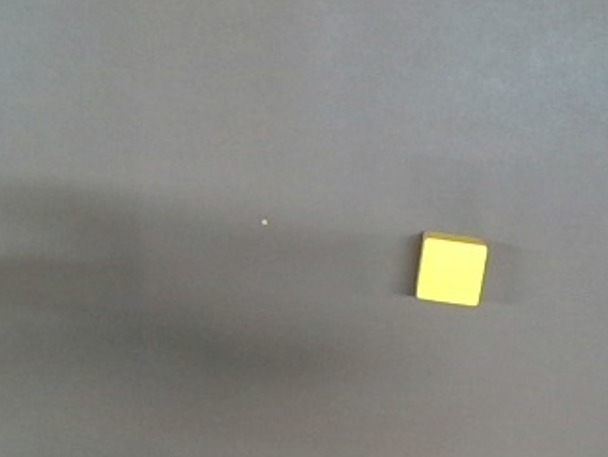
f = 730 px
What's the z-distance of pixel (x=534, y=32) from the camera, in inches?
approx. 22.5 inches
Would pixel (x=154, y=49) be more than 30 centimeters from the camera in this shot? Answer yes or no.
yes
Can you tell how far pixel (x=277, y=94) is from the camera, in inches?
approx. 24.1 inches
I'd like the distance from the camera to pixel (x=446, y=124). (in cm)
approx. 59.2 centimeters
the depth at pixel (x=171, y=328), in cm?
approx. 65.5 centimeters
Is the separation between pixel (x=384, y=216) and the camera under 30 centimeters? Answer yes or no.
no
